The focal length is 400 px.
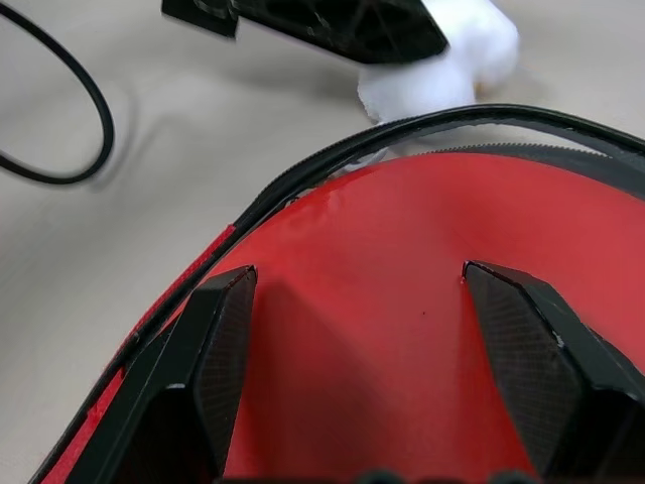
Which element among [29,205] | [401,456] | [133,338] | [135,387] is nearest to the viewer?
[135,387]

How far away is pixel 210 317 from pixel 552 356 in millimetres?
60

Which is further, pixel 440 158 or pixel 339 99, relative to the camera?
pixel 339 99

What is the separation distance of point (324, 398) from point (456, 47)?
0.133 metres

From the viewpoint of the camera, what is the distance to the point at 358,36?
141 millimetres

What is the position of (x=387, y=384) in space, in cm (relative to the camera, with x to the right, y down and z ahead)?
(1.6, 3.4, 9.4)

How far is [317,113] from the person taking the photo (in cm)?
17.7

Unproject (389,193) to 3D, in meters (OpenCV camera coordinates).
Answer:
(0.021, -0.014, 0.117)

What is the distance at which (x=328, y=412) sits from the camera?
0.299ft

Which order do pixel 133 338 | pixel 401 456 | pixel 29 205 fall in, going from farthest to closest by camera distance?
pixel 29 205 → pixel 133 338 → pixel 401 456

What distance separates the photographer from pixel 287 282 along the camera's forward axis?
10.9 cm

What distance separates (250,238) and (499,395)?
2.99 inches

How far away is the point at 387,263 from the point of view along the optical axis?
0.109 metres

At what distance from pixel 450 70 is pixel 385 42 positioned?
28mm

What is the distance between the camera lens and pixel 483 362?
0.095 meters

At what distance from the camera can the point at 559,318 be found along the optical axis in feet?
0.227

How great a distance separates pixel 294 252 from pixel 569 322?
0.068m

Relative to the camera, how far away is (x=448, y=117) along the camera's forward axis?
0.462ft

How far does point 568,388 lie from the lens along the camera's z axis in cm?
6.3

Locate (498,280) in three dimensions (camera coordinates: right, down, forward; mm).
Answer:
(38, 8, 85)

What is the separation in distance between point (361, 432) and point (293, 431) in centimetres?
1.5

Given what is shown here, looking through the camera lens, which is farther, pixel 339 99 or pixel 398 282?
pixel 339 99

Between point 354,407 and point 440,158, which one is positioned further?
point 440,158
